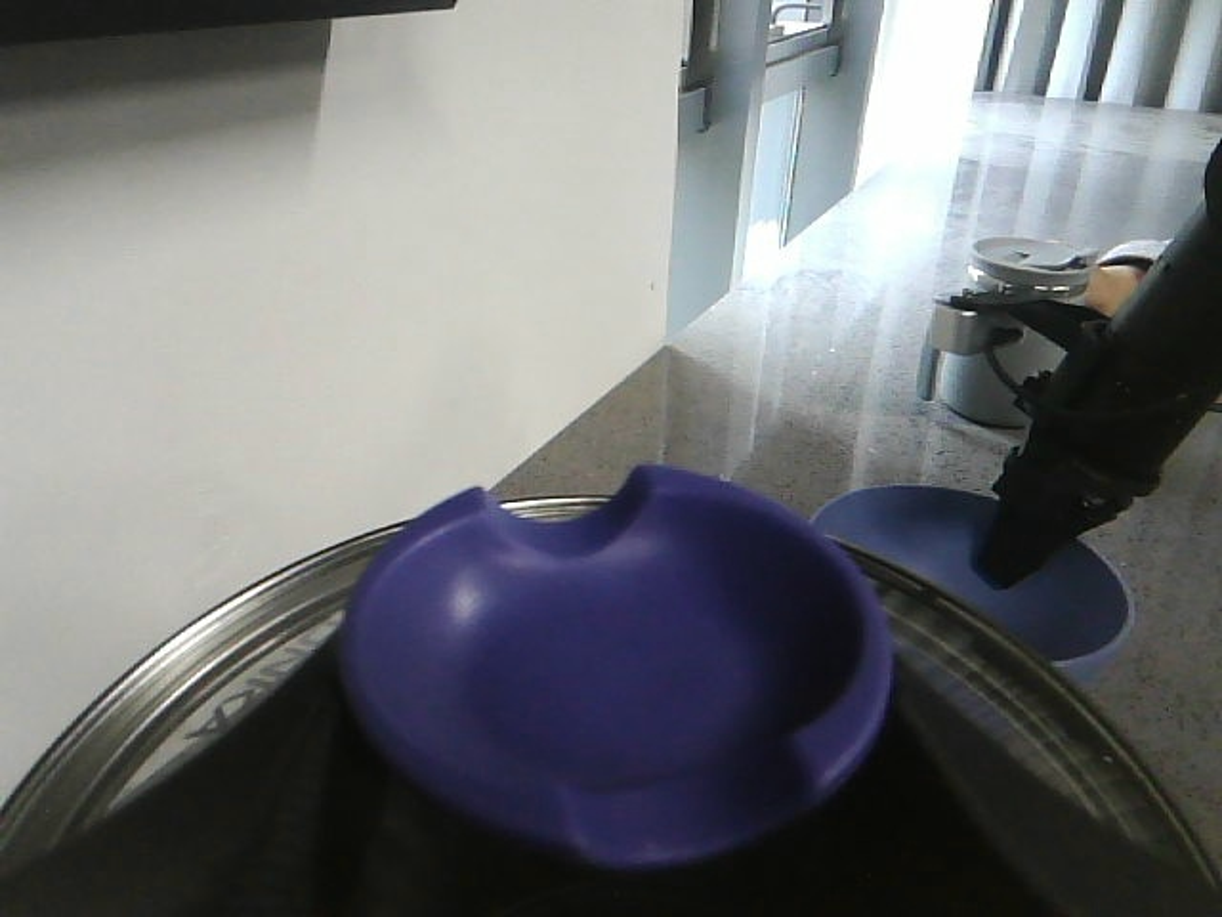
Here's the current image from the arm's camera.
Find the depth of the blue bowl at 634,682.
Looks like 11.2 cm.

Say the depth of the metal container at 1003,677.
Its depth is about 17.4 cm.

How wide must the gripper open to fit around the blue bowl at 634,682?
I'd estimate 6.1 cm.

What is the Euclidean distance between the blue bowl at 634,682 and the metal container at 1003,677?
Roughly 9.4 cm.

